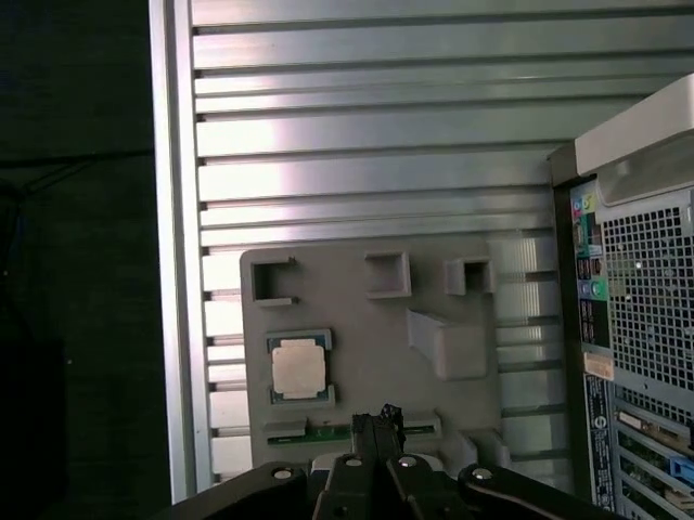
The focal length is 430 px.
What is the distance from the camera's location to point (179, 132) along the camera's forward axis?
38.4 cm

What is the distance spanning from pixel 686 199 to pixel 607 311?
0.11 metres

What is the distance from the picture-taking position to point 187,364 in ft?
1.25

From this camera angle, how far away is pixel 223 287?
14.93 inches

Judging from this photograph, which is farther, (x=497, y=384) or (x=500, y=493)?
(x=497, y=384)

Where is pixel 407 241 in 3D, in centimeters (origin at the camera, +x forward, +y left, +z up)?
(38.2, -5.5, 2.2)

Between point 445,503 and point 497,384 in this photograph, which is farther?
point 497,384

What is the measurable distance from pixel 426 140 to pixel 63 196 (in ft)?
4.01

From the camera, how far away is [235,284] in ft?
1.24

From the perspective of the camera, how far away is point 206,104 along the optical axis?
1.257ft

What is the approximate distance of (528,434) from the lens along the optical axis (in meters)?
0.38

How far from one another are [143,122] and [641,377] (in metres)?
1.32

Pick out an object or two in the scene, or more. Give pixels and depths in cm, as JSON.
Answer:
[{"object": "cpu", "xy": [297, 367], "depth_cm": 35.6}]

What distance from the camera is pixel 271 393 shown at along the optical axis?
0.36 m

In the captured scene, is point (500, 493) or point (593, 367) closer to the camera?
point (500, 493)

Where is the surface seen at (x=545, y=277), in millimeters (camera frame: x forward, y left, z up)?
(384, -180, -11)

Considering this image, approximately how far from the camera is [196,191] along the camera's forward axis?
0.38 m

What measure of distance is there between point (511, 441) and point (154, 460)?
113.8 centimetres
